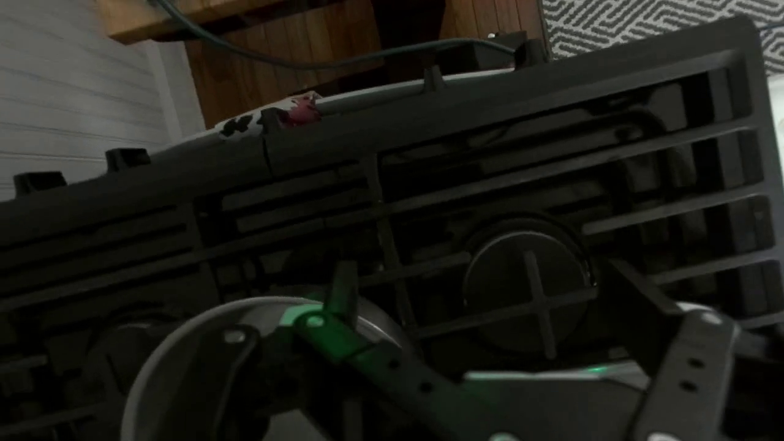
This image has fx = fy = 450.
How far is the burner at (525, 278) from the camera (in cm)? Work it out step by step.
True size ≈ 12.0 cm
Edge pixels: (512, 351), (537, 216)
Apparent size = sqrt((537 - 512)^2 + (351 - 216)^2) = 137 px
Depth = focal length * true size / apparent size = 450 * 12.0 / 137 = 39.4 cm
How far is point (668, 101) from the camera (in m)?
0.36
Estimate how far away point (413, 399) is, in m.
0.08
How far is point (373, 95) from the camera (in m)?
0.47
